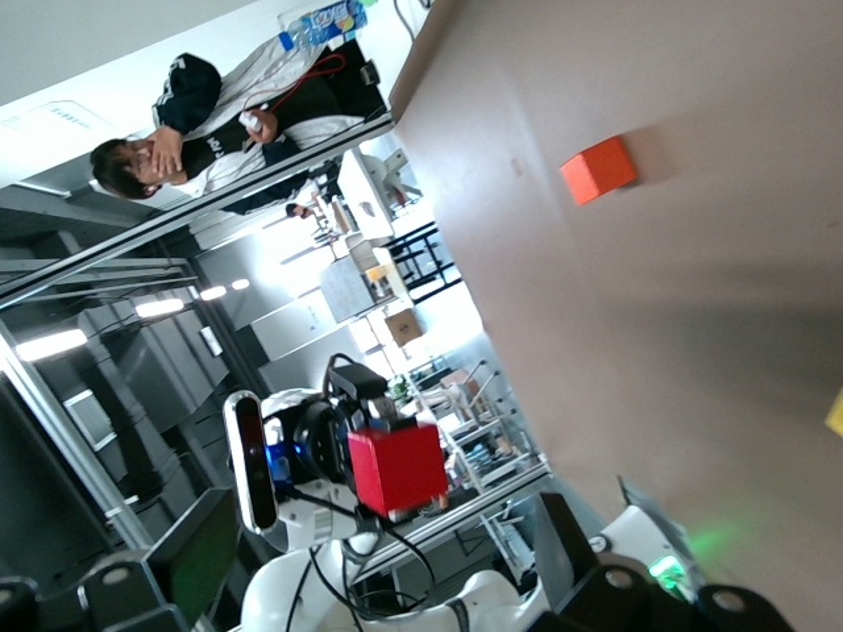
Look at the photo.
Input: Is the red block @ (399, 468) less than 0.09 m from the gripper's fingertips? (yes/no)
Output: no
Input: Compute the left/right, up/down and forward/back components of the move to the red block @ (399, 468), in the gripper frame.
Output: 0.003 m to the left, 0.046 m down and 0.137 m forward
